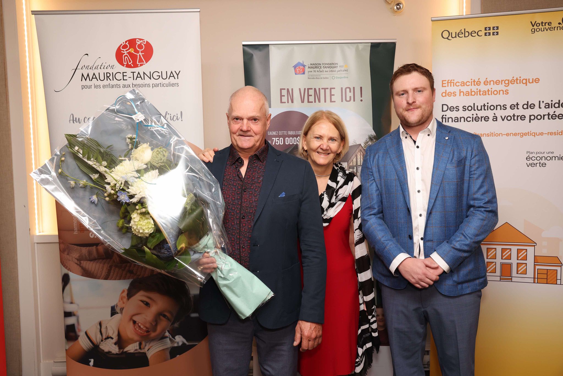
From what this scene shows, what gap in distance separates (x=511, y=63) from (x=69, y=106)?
3147 mm

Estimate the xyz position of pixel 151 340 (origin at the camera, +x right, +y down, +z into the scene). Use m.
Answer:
(-0.92, 1.08, 2.59)

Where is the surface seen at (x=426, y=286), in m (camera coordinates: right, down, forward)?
(0.74, 0.50, 1.88)

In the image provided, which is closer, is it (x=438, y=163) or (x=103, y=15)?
(x=438, y=163)

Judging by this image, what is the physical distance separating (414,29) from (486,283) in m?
2.23

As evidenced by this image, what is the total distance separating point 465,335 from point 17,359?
11.1 ft

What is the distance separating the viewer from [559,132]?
102 inches

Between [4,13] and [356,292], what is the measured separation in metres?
3.41

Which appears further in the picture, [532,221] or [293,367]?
[532,221]

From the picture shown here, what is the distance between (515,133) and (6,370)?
4223 mm

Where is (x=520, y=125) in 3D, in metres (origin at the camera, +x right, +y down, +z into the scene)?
(1.72, -0.45, 2.63)

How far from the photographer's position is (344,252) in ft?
7.34

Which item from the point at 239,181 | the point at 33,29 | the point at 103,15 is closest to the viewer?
the point at 239,181

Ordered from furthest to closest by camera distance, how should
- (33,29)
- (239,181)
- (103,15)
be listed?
(33,29)
(103,15)
(239,181)

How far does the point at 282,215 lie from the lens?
5.52 ft

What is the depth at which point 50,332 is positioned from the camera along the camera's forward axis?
3.06 m

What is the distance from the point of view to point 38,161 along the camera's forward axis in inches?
121

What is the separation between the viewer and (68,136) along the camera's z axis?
135 cm

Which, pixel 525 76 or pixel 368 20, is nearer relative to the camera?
pixel 525 76

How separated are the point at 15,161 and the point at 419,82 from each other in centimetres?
307

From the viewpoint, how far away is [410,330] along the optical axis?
200 cm

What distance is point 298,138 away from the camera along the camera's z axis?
281 cm

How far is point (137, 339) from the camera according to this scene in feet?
8.45
